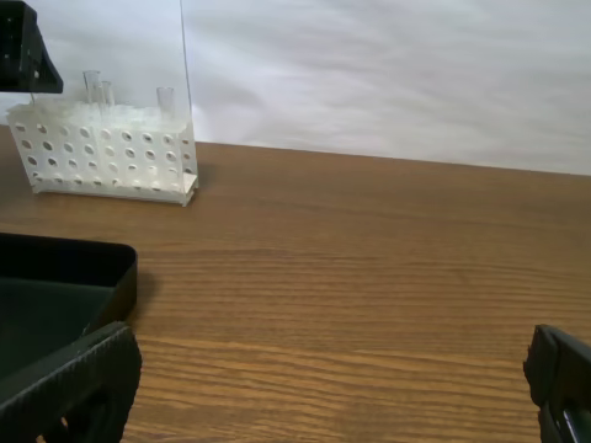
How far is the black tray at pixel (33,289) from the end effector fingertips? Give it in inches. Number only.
13
